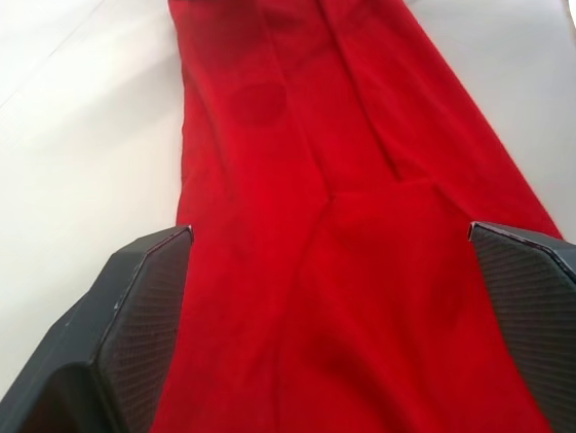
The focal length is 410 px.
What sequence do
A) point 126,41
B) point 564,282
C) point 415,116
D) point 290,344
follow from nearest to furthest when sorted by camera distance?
point 564,282, point 290,344, point 415,116, point 126,41

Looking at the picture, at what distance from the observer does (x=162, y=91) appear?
0.270 metres

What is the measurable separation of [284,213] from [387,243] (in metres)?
0.048

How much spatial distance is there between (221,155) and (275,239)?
0.063 metres

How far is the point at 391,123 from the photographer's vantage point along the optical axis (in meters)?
0.216

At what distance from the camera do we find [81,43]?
0.323m

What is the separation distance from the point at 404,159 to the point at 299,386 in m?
0.119

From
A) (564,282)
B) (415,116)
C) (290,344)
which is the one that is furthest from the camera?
(415,116)

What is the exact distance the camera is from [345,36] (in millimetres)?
269

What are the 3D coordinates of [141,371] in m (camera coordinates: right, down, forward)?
(-0.024, 0.025, 0.066)

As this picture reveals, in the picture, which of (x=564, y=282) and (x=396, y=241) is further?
(x=396, y=241)

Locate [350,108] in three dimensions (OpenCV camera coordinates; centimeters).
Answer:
(3.6, -6.1, 22.9)

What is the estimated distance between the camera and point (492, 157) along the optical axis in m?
0.199

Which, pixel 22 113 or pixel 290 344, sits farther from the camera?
pixel 22 113

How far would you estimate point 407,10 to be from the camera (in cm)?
27.4

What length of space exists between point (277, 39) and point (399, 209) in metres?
0.156

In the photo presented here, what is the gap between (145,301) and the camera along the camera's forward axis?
70 mm

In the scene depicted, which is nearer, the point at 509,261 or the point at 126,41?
the point at 509,261

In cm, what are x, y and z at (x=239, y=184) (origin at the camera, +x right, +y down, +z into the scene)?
(-2.4, -1.6, 20.0)

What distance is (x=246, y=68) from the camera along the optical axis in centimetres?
25.8

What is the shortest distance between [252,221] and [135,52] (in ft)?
0.658

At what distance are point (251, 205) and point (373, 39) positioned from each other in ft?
0.503

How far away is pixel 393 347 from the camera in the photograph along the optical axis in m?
0.151
